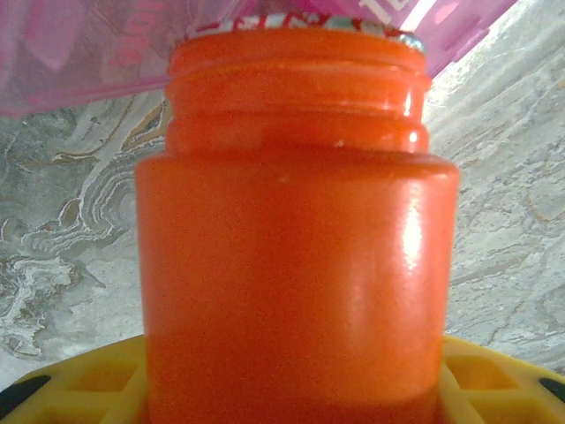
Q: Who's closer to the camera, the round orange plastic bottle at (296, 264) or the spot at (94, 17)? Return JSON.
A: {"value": "round orange plastic bottle at (296, 264)"}
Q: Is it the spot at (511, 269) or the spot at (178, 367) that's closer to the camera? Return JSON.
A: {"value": "spot at (178, 367)"}
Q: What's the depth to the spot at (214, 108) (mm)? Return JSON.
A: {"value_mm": 56}
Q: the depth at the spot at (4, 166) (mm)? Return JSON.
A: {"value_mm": 115}
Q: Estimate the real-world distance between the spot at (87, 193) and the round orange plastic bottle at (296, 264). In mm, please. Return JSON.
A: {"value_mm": 102}
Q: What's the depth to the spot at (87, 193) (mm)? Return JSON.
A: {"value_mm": 121}
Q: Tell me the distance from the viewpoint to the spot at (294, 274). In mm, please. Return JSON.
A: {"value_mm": 50}
